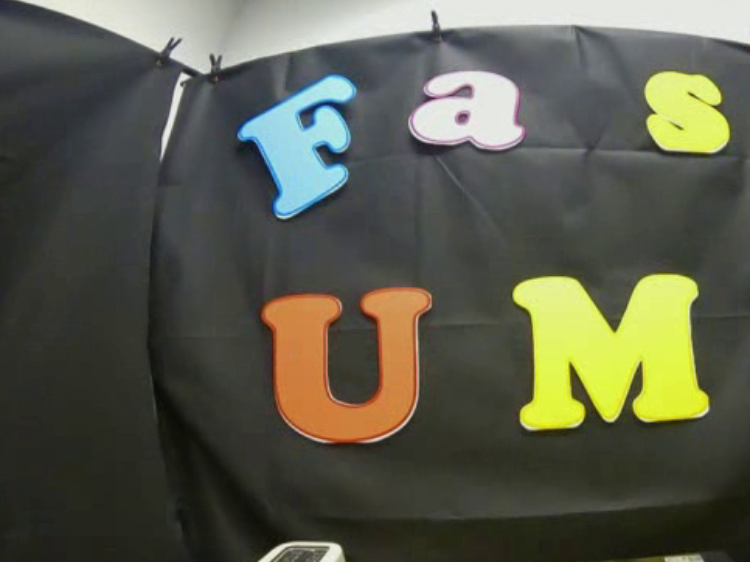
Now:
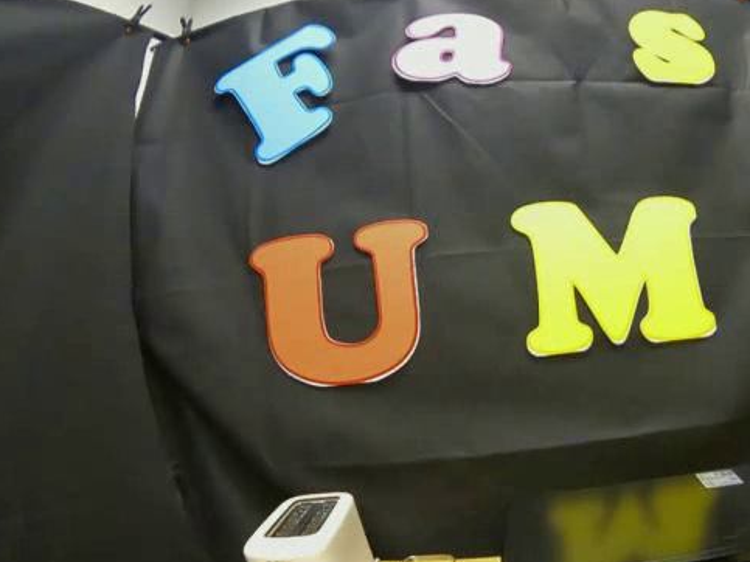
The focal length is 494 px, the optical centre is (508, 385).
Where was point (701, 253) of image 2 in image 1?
[699, 333]
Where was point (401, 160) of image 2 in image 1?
[411, 225]
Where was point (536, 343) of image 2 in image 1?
[529, 417]
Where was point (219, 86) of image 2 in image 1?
[243, 132]
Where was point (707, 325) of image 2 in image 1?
[699, 406]
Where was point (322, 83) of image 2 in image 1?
[340, 138]
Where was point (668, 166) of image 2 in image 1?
[674, 241]
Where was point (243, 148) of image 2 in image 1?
[261, 199]
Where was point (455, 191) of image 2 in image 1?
[461, 261]
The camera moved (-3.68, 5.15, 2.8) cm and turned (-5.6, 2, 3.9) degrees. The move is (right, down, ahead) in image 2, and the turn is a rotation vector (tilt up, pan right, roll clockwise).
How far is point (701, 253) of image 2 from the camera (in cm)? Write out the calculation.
Match in image 1: (699, 333)
Lens distortion: too large to triangulate
Estimated depth ≈ 77.7 cm
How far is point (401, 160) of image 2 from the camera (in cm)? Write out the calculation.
Match in image 1: (411, 225)
Lens distortion: too large to triangulate
Estimated depth ≈ 72.8 cm
